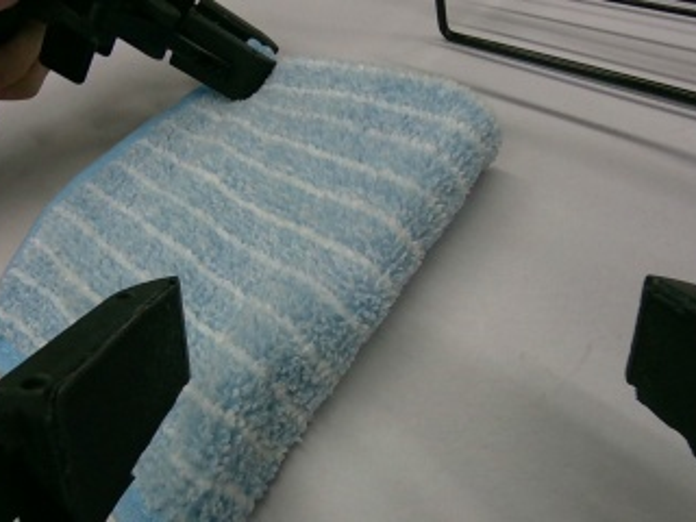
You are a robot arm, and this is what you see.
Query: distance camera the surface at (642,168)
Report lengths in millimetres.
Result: 157 mm
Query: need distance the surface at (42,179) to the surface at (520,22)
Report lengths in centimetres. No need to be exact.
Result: 24 cm
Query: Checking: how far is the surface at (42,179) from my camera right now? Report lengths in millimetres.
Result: 238 mm
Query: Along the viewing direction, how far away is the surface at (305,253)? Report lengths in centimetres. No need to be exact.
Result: 14 cm
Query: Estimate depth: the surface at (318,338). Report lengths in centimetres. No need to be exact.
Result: 13 cm
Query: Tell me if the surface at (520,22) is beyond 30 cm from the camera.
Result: no
